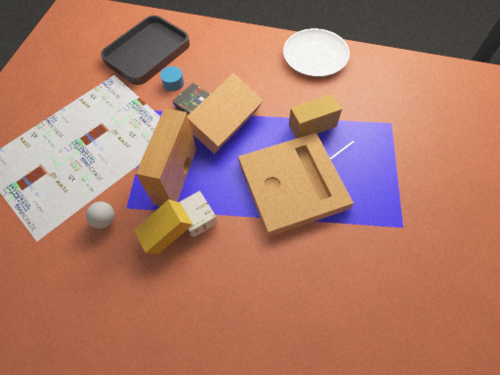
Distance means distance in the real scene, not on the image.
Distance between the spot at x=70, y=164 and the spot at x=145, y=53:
288 mm
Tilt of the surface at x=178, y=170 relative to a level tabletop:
89°
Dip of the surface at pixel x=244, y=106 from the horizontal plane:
21°
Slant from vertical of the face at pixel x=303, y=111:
90°
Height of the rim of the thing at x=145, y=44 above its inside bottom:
16 mm
